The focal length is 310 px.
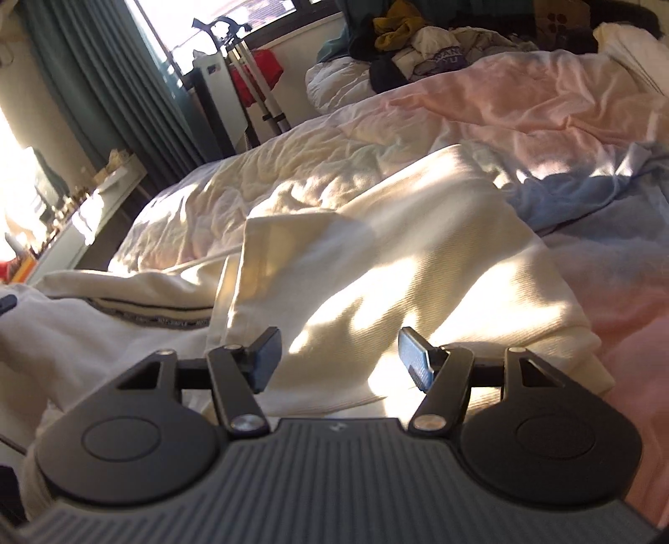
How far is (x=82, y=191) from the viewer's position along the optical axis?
1.295m

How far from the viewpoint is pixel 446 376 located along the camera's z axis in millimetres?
76

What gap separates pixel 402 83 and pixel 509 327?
1005mm

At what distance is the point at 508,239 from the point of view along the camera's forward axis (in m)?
0.194

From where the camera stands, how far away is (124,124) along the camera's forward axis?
4.753 ft

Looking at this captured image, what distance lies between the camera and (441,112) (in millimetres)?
431

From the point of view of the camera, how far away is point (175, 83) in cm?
134.9

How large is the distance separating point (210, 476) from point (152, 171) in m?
2.071

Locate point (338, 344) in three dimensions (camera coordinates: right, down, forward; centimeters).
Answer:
(-0.1, 5.6, 20.3)

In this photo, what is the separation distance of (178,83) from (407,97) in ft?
5.027

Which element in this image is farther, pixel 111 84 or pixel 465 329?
pixel 111 84

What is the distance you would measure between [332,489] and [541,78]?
605 millimetres

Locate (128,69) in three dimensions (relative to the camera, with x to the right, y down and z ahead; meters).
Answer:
(-1.194, -1.077, 1.198)

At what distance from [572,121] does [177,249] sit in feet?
2.031

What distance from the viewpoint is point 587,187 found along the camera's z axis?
239 mm

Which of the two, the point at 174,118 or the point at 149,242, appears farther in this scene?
the point at 174,118

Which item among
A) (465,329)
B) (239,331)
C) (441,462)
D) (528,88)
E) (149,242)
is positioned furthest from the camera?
(149,242)

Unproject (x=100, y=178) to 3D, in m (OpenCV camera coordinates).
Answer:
(-1.397, -0.480, 1.371)

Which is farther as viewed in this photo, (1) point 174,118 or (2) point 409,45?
(1) point 174,118

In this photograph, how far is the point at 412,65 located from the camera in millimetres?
911

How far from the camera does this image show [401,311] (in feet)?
0.638

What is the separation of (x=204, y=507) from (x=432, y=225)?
22.0 cm

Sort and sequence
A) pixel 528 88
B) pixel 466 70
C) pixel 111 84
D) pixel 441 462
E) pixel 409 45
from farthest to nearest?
pixel 111 84 > pixel 409 45 > pixel 466 70 > pixel 528 88 > pixel 441 462
